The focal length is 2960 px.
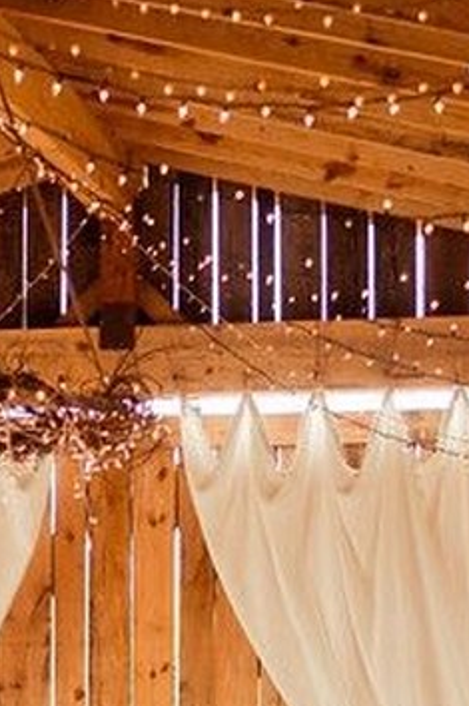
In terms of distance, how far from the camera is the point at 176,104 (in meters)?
11.2

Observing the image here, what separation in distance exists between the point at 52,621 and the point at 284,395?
1.33 meters

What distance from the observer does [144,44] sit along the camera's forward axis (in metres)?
10.6

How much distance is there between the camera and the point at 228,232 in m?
12.4

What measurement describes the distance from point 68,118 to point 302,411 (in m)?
1.62

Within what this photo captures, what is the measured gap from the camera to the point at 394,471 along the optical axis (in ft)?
38.9

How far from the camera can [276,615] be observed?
11822mm

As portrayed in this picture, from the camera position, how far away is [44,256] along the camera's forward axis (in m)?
12.5

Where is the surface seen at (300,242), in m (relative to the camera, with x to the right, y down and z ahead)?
(0.27, -0.46, 12.34)

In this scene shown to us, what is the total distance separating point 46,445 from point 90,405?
25cm

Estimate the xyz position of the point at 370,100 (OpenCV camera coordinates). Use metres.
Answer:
(0.47, -0.88, 10.47)

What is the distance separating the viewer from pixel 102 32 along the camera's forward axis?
10401 mm

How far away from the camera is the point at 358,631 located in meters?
11.8

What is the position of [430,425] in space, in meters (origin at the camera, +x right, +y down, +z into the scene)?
(0.79, 0.29, 11.96)

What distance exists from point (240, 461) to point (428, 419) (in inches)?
30.5

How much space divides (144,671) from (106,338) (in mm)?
1377

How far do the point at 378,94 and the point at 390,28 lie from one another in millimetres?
751

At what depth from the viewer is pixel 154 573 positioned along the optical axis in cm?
1212
